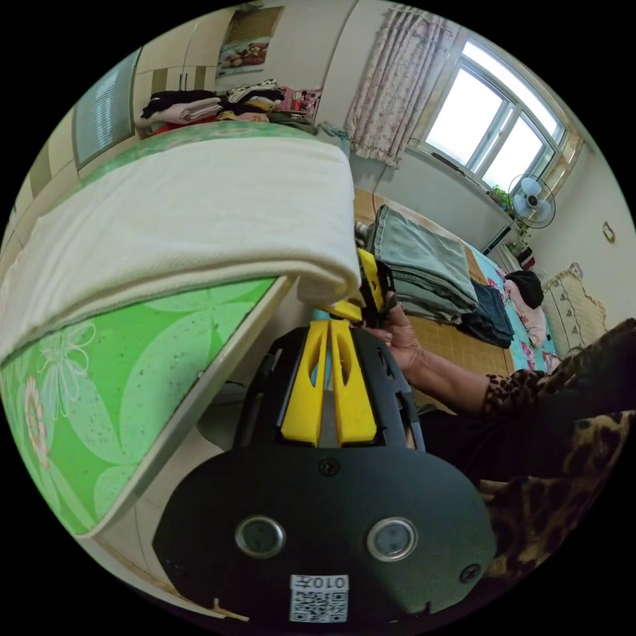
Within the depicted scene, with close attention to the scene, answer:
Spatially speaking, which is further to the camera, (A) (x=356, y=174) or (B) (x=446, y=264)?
(A) (x=356, y=174)

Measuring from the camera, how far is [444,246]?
0.535 meters

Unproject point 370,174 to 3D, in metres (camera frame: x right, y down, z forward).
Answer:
(0.510, -1.531, 1.498)

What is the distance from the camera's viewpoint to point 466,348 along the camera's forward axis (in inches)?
21.43

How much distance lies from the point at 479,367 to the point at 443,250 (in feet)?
1.461

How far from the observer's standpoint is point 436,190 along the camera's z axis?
4.873ft

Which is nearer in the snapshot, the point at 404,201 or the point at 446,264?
the point at 446,264

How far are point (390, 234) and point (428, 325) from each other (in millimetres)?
307

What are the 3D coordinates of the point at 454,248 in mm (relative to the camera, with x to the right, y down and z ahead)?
(486, -275, 534)

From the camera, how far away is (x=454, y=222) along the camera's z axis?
5.601 ft

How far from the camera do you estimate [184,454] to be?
0.625 meters

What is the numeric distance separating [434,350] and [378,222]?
0.415 metres

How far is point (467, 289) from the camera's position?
45.0 centimetres

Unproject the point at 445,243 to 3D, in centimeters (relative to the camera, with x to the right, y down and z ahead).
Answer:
(45.0, -29.0, 54.2)

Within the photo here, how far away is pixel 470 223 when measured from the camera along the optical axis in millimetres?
1643

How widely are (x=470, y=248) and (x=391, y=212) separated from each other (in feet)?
3.341

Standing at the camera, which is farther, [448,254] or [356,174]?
[356,174]

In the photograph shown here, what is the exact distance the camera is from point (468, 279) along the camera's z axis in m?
0.499

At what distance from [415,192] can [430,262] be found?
1.808m

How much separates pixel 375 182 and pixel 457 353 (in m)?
1.906

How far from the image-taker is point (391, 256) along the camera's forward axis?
449 millimetres
